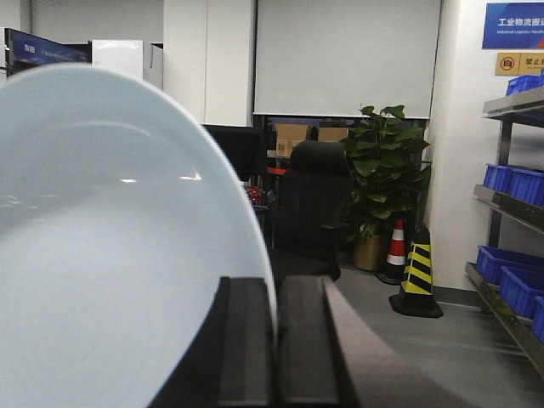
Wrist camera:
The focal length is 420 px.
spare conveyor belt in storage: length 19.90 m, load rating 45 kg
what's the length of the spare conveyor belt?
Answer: 19.90 m
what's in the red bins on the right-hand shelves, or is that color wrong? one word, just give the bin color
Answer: Blue
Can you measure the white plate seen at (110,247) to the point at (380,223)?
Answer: ~309.5 centimeters
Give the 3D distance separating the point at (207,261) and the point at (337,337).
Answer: ~7.1 centimeters
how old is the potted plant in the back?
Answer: Can't tell the plant's age from a photo.
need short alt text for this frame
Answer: A white dish close to the camera in an indoor workspace with a chair, a leafy plant, cones and shelves of bins.
